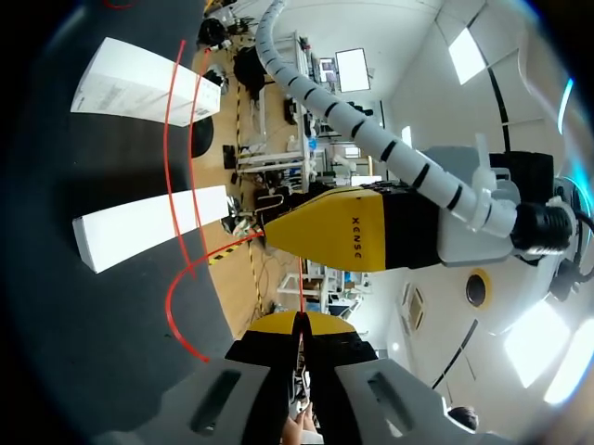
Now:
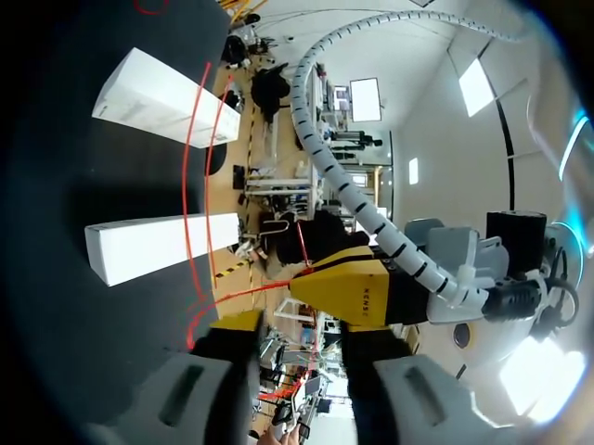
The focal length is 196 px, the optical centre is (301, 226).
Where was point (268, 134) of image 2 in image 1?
[256, 112]
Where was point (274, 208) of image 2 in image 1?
[268, 184]
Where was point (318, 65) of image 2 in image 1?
[301, 39]
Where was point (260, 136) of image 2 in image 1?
[247, 114]
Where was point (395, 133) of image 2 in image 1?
[386, 103]
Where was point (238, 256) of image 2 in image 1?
[236, 235]
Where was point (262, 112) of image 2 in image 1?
[247, 90]
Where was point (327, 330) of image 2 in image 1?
[331, 303]
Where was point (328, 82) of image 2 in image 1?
[312, 55]
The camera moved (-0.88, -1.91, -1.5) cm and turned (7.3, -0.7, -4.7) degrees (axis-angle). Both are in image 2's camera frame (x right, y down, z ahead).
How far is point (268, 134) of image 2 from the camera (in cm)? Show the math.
Match in image 1: (256, 112)
Lens distortion: too large to triangulate
Depth by eye ≈ 235.5 cm
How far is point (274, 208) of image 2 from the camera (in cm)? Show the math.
Match in image 1: (268, 184)
Lens distortion: small
Without the rotation = (268, 184) rotated by (-7.3, 0.7, 4.7) degrees = (274, 207)
Parallax in y = 207 - 208 = -1 px, too small to triangulate
Depth by eye ≈ 261.1 cm
